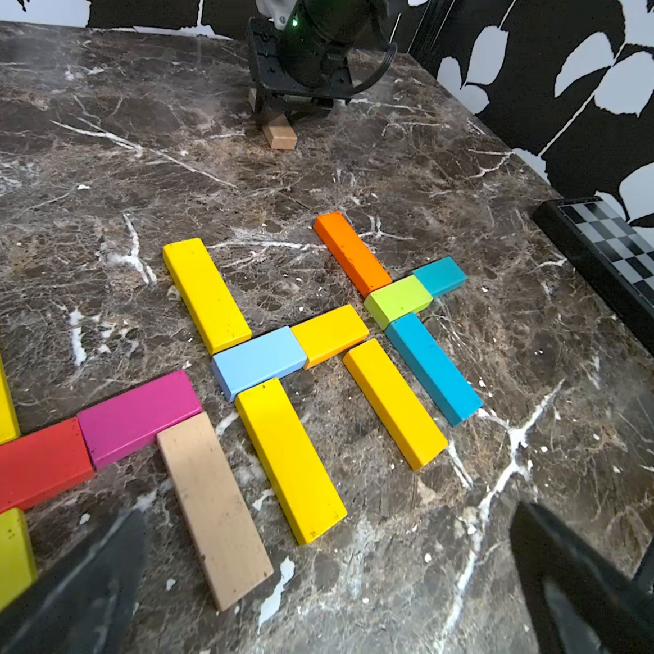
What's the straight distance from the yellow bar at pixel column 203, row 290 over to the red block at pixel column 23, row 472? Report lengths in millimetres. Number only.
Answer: 139
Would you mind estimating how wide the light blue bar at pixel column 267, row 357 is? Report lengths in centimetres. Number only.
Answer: 3.0
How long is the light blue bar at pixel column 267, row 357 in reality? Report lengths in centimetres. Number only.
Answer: 6.2
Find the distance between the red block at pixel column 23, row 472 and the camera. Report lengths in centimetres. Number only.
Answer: 18.4
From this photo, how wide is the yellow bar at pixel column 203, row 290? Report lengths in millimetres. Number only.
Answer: 31
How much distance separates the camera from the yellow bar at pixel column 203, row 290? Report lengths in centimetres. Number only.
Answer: 27.5
